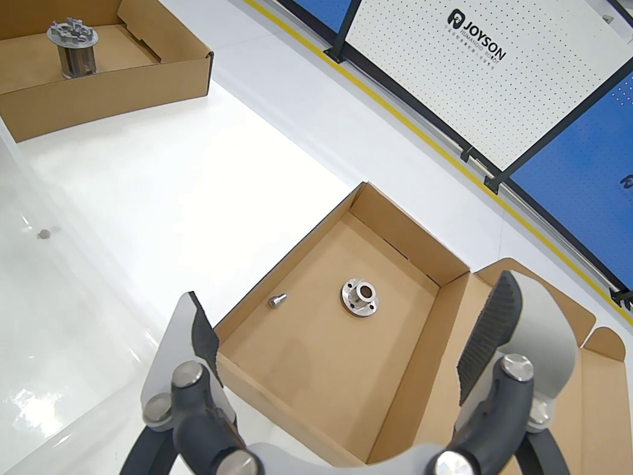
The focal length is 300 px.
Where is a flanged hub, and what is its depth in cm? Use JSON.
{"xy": [358, 294], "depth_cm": 37.6}
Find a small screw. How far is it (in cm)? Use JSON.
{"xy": [275, 299], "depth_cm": 33.4}
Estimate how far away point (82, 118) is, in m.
0.349
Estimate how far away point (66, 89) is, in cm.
31.2
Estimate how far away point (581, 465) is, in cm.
31.2
